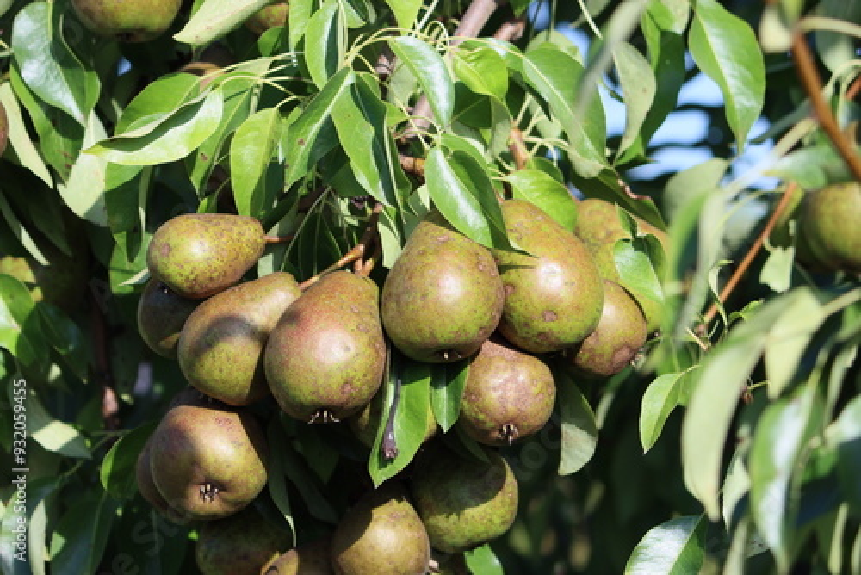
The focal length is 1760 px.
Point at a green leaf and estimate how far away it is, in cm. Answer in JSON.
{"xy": [166, 135], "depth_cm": 88.8}
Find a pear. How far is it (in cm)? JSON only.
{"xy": [441, 295], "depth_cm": 82.6}
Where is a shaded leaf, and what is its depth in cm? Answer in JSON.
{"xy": [427, 74], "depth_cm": 86.5}
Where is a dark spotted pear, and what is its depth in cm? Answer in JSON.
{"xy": [546, 283], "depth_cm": 85.2}
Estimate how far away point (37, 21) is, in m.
1.019
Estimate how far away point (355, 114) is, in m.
0.852
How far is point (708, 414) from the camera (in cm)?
62.0
